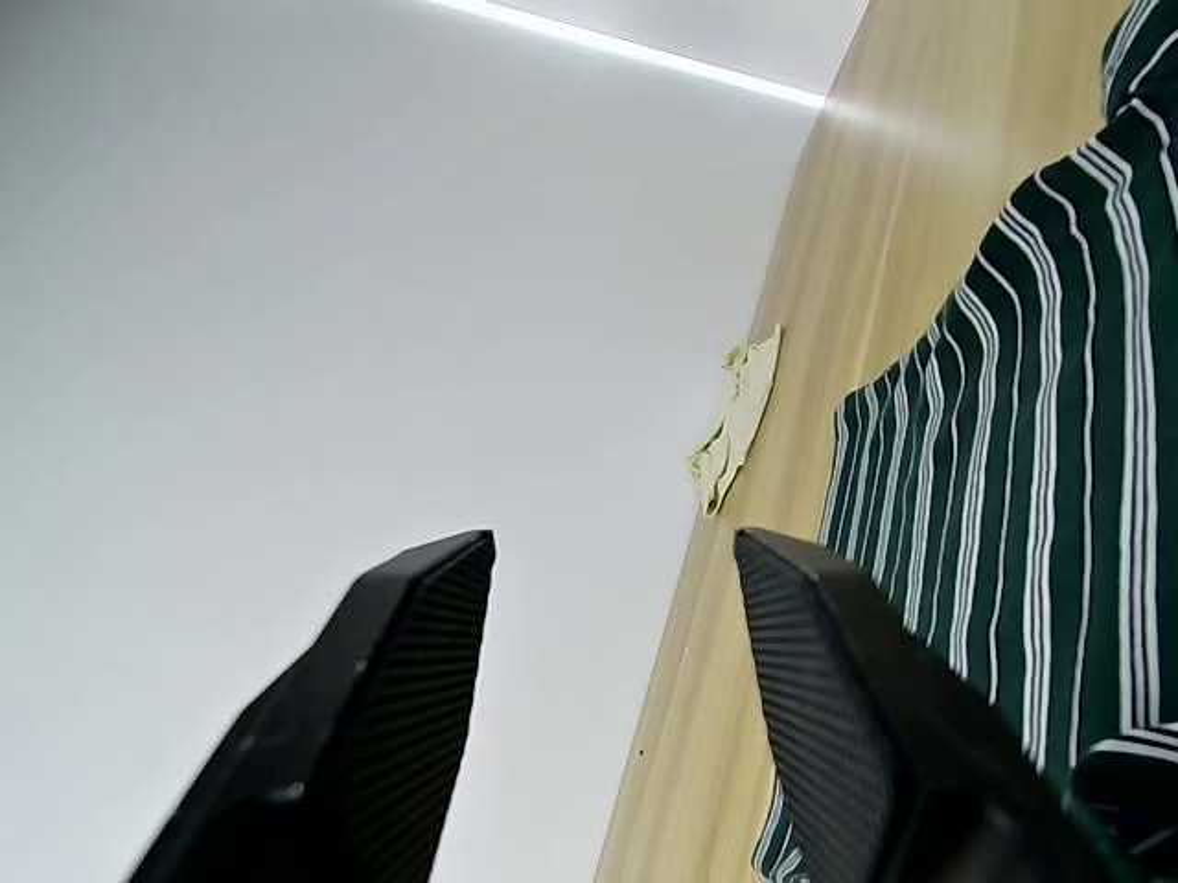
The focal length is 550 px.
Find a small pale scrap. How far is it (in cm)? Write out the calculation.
Position in the image: (737, 414)
Edge pixels: (701, 507), (760, 343)
Apparent span = sqrt((760 - 701)^2 + (507 - 343)^2) = 174 px
True span ≈ 21.3 cm
Depth = focal length * true span / apparent span = 550 * 21.3 / 174 = 67.3 cm
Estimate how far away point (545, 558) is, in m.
0.685
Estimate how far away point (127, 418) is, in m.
0.679
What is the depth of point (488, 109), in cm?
82.6
